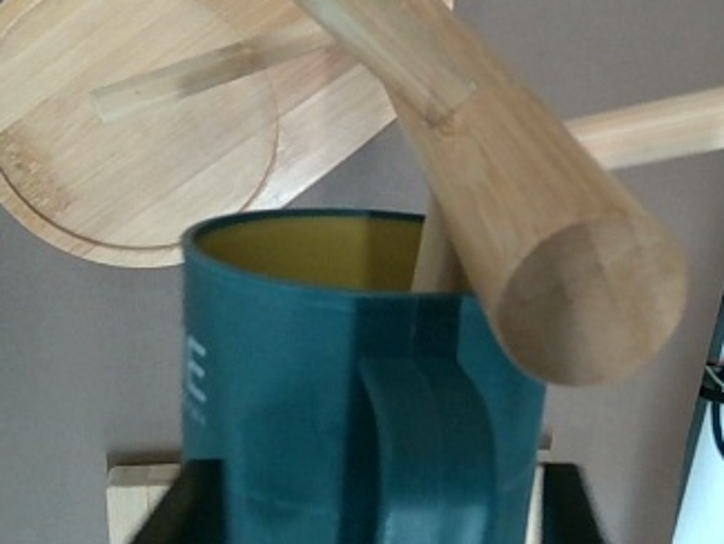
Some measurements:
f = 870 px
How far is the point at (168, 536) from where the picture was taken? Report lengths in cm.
About 13.6 centimeters
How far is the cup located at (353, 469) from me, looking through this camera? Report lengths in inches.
About 5.7 inches
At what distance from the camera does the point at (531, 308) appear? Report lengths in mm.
About 107 millimeters
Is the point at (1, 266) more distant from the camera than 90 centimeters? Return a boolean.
False
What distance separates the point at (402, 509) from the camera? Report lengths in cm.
About 13.0 centimeters
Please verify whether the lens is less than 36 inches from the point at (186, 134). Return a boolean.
True
